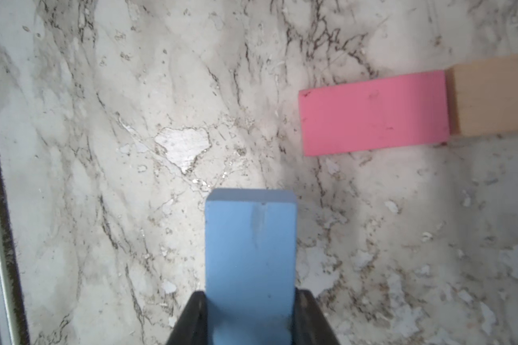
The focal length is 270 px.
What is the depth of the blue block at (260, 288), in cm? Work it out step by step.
True span ≈ 2.8 cm
Edge pixels: (206, 288), (294, 289)
Span in pixels = √((294 − 206)² + (289 − 288)²) = 88 px
Depth = focal length × true span / span in pixels = 270 × 2.8 / 88 = 8.6 cm
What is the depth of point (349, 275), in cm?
13.6
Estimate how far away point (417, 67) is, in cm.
12.8
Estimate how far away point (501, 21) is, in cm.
12.1
